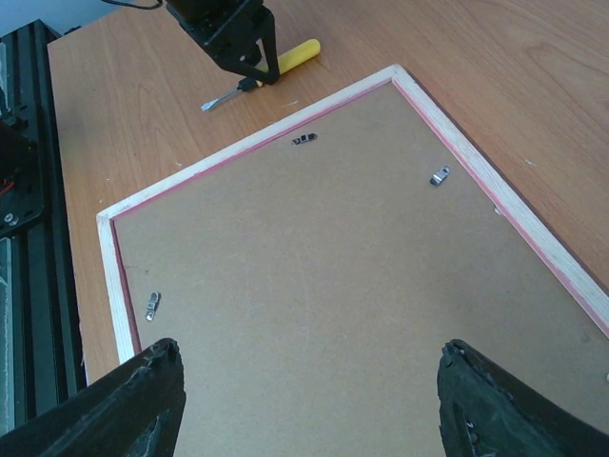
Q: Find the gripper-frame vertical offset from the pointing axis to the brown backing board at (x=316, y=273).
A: Move 101 mm down.
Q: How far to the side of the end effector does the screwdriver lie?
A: Close to 5 mm to the left.
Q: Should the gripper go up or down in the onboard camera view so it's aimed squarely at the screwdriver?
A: Up, toward the screwdriver.
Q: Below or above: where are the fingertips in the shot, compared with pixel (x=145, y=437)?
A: The fingertips appear above pixel (x=145, y=437) in the shot.
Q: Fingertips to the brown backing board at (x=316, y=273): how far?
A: Roughly 207 mm.
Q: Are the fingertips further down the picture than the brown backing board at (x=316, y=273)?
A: Yes.
